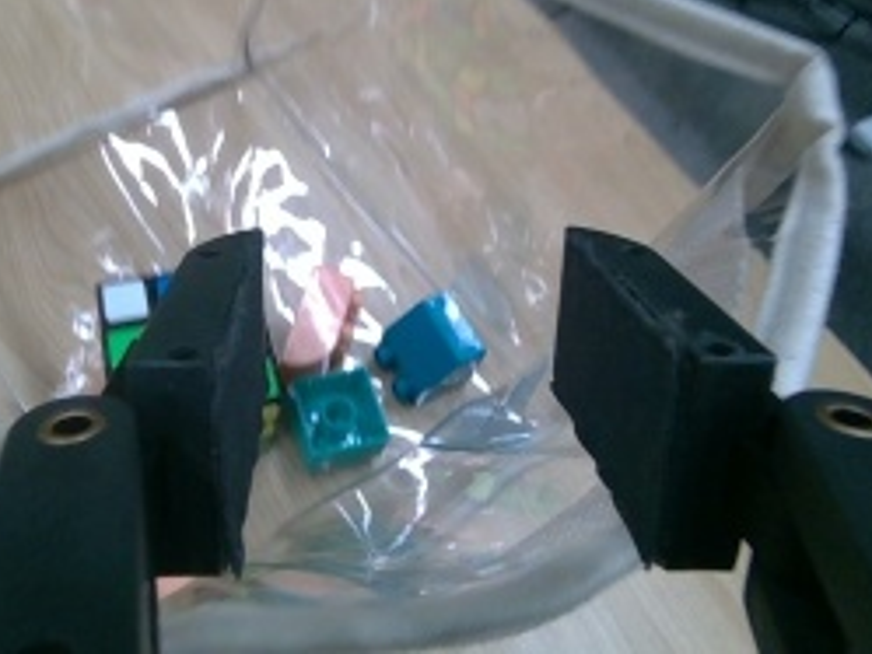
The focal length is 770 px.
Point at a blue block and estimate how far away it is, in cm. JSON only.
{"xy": [432, 347], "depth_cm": 30.5}
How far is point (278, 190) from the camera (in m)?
0.368
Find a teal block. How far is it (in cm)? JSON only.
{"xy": [334, 421], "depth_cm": 29.0}
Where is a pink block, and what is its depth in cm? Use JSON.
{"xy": [320, 323], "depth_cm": 29.9}
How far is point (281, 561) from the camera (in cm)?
27.9
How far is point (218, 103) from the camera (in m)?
0.390
